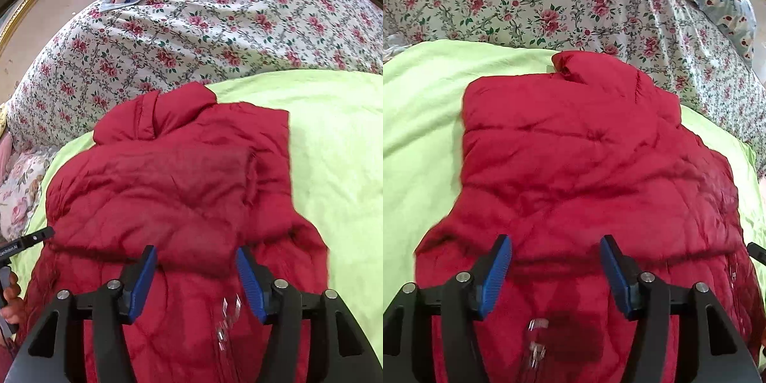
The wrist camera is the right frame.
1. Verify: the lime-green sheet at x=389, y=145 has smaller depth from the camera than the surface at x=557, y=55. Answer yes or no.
yes
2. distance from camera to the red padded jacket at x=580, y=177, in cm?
14.0 centimetres
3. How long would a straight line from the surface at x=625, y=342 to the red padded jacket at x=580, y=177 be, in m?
0.146 metres
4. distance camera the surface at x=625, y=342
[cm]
12.9 centimetres
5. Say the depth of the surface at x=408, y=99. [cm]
17.2 centimetres
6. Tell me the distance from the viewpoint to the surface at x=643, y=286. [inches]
2.8 inches
